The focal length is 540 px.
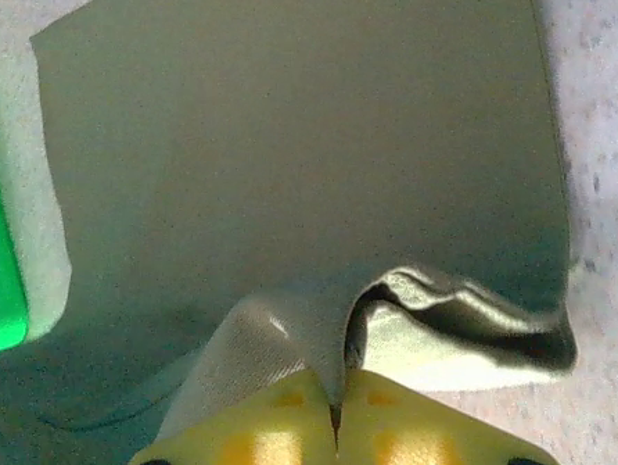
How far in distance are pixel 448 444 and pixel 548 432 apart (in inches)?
6.20

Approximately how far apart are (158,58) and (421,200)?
0.203 meters

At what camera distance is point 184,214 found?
33.2cm

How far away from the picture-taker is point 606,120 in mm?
173

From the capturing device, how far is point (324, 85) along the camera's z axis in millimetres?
250

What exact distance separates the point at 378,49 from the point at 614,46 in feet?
0.306

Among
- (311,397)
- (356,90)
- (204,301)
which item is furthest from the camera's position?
(204,301)

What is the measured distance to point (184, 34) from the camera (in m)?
0.314

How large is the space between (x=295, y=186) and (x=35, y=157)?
31.0 cm

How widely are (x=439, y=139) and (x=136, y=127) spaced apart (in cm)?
22.2

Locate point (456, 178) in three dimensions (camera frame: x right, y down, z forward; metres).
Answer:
(0.058, -0.021, 0.212)

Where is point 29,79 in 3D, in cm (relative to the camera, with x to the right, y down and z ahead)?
(-23.9, -13.0, 46.3)

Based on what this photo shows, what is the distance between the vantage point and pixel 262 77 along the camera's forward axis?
0.277m

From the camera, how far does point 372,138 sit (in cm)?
23.7

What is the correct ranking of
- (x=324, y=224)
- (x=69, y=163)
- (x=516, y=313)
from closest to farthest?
(x=516, y=313)
(x=324, y=224)
(x=69, y=163)

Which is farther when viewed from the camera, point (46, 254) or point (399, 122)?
point (46, 254)

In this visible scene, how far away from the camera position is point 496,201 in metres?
0.202

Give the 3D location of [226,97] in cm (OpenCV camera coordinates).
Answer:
(-4.5, -7.4, 29.7)

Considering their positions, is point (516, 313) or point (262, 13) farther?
point (262, 13)

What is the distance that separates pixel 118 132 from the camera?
375mm

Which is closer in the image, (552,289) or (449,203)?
(552,289)

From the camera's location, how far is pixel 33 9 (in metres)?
0.443

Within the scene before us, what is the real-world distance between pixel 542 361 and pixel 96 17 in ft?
1.174
